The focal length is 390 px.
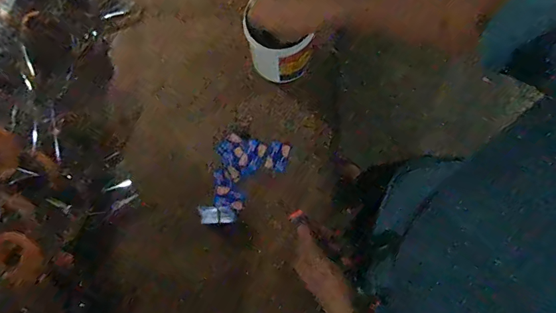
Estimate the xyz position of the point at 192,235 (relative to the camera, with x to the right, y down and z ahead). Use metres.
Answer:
(-0.137, 0.127, 0.629)

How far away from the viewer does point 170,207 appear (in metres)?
0.642

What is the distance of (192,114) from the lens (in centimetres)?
71.1

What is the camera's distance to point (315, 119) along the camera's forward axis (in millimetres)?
674

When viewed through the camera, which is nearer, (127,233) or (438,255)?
(438,255)

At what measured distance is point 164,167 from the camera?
2.213ft

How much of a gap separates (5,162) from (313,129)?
481 mm

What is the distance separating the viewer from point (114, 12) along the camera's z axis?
2.348ft

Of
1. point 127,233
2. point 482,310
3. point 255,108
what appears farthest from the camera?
point 255,108

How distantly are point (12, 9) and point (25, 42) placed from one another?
55 mm

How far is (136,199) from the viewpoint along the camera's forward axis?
0.640 meters

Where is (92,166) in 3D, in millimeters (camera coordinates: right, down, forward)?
(-304, 16, 640)

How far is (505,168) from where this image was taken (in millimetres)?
501

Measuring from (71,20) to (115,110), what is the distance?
176 millimetres

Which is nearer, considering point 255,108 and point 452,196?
point 452,196

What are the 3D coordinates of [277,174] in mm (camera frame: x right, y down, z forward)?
(-1, 31, 681)

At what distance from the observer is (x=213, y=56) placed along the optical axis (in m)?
0.724

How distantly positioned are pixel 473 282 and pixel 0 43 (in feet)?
2.557

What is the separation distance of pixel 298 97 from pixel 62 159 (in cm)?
39.8

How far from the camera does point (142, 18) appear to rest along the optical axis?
72.4 cm

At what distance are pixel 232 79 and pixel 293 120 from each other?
0.143 metres

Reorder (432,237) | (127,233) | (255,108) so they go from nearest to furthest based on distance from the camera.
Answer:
1. (432,237)
2. (127,233)
3. (255,108)
